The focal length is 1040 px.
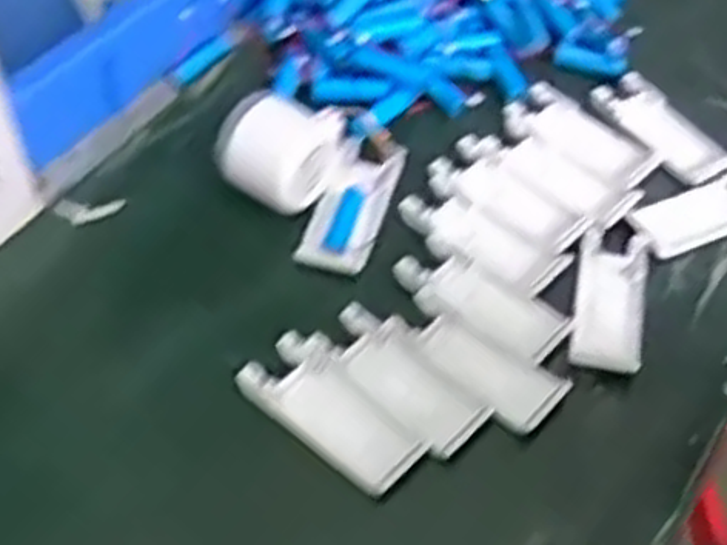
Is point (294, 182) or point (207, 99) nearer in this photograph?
point (294, 182)

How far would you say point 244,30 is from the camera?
2.450 feet

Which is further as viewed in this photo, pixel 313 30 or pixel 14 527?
pixel 313 30

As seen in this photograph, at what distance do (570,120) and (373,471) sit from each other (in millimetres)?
309

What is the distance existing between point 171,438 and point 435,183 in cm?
23.4

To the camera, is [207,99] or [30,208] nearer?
[30,208]

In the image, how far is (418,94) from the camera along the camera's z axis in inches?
28.66

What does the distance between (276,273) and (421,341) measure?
10.9 centimetres

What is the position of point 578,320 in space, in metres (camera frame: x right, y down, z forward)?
(0.126, 0.028, 0.600)

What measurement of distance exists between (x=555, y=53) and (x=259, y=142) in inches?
10.20

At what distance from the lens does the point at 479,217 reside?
26.03 inches

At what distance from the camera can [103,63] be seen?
2.248ft

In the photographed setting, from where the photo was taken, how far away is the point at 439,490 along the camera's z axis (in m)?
0.534

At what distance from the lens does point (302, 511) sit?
536mm

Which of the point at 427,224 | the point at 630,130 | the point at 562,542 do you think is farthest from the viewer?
the point at 630,130

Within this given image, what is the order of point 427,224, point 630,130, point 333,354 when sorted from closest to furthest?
1. point 333,354
2. point 427,224
3. point 630,130

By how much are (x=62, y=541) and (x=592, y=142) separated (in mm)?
420

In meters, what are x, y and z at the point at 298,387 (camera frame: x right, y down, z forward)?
(-0.035, 0.062, 0.566)

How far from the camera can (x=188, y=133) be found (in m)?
0.689

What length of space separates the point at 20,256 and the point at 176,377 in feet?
0.388

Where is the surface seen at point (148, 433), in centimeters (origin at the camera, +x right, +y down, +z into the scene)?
(-11.8, 8.9, 58.3)

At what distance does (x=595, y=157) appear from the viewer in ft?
2.303

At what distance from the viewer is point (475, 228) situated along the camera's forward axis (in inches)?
25.78
